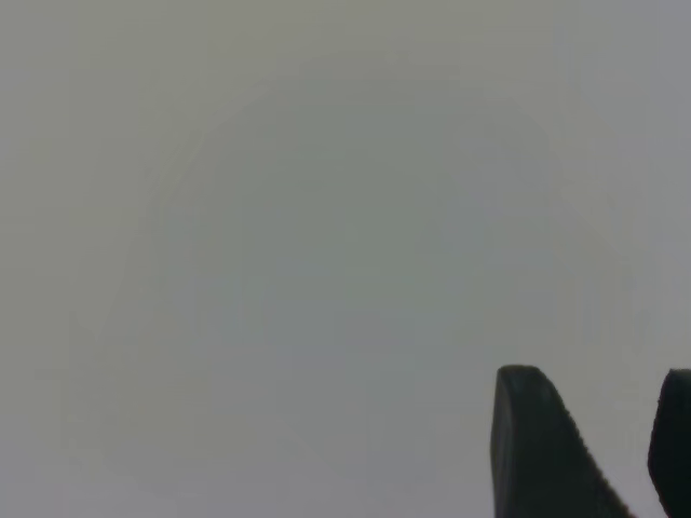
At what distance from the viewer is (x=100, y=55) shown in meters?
0.261

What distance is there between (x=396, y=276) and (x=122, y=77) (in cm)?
13.8

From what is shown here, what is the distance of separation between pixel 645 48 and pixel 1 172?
0.272 meters

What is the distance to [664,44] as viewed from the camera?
0.949ft

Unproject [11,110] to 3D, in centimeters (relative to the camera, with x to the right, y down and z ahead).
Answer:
(-13.3, -6.1, 26.1)

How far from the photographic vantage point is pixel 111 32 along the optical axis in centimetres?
26.0

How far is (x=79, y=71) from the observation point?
0.859 feet

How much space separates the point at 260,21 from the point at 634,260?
0.634ft

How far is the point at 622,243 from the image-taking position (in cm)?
30.0

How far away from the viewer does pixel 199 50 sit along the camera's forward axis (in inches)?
10.43

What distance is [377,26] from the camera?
0.888 feet

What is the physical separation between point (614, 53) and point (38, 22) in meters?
0.233

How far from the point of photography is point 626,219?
0.978 feet

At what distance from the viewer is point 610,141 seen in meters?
0.290

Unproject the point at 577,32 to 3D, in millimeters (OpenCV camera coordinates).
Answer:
(94, -98, 280)

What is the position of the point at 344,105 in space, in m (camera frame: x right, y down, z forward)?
(-0.003, -0.067, 0.276)

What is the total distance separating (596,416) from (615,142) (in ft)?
0.415

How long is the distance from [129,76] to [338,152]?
8.8cm
